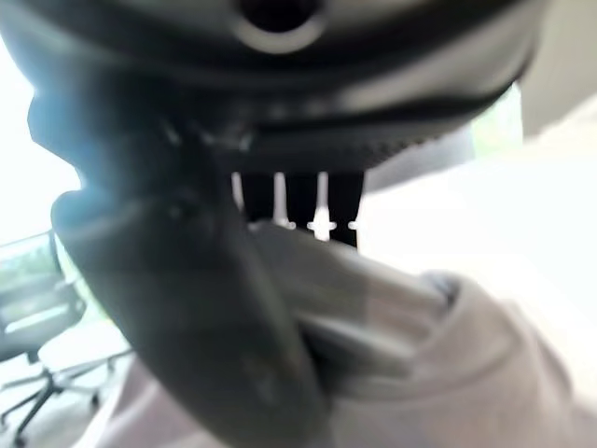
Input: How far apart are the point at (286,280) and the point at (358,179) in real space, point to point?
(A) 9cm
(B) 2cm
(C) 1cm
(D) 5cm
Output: D
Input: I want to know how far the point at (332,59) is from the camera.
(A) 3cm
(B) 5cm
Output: B
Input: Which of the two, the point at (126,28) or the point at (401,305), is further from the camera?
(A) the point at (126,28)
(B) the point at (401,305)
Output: B
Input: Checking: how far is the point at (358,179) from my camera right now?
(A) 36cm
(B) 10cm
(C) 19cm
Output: B
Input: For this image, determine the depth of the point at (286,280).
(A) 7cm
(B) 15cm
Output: A
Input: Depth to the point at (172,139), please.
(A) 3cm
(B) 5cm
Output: B
